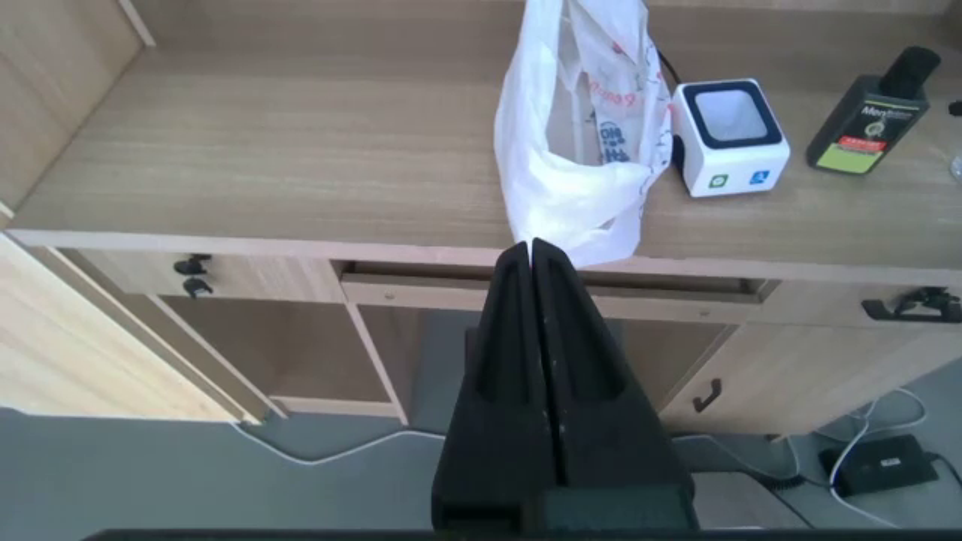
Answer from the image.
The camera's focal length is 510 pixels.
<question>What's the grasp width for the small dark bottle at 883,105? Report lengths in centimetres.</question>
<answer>7.3 centimetres wide.</answer>
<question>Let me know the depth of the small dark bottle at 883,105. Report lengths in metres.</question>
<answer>The camera is 0.497 metres from the small dark bottle at 883,105.</answer>
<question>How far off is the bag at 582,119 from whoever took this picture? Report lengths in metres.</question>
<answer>Approximately 0.611 metres.</answer>
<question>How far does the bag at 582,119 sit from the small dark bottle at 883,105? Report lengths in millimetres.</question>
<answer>Estimated: 299 millimetres.</answer>
